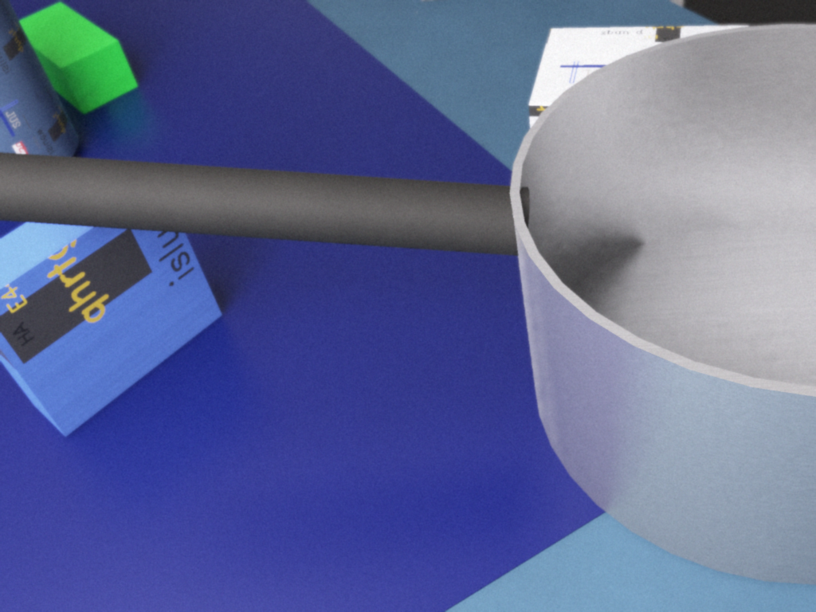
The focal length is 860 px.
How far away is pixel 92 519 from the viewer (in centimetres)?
32.3

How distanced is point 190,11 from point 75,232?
1.149 ft

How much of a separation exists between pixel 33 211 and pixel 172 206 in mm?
45

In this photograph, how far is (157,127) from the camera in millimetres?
513

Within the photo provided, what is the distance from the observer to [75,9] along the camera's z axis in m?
0.651

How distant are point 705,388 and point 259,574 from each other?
0.545 ft

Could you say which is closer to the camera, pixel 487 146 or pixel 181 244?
pixel 181 244

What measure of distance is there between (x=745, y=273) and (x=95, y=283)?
259 millimetres

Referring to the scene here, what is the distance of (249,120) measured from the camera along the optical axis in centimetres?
50.2

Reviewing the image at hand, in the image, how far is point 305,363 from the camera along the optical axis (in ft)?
1.185

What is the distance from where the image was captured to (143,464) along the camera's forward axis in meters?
0.338

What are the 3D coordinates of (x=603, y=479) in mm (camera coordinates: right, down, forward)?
(63, 56, 278)

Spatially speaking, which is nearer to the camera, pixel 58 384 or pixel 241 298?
pixel 58 384

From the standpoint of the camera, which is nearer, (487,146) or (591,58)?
(591,58)

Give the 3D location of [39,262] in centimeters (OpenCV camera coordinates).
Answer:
(-13.3, -1.6, 31.2)

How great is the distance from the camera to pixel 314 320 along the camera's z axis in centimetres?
37.8

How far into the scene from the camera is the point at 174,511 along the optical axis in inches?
12.60
